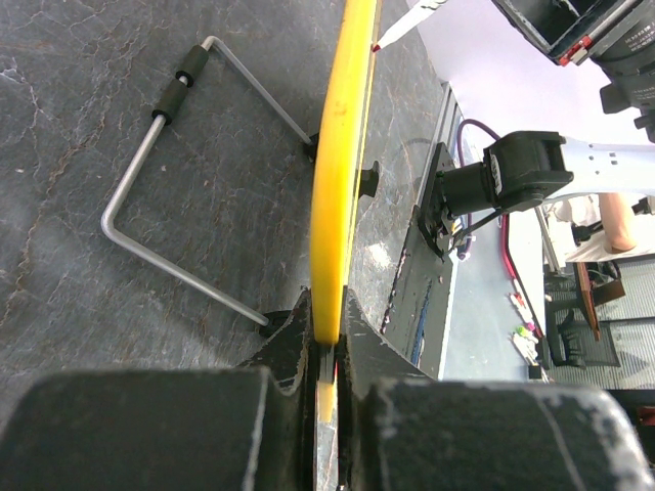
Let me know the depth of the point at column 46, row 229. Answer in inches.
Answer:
6.1 in
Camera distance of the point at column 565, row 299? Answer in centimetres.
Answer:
266.3 cm
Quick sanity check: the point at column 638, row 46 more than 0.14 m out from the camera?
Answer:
Yes
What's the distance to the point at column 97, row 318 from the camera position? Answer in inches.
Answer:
6.5 in
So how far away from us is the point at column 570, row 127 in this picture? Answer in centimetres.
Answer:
77.3 cm
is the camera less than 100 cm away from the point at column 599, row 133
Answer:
Yes
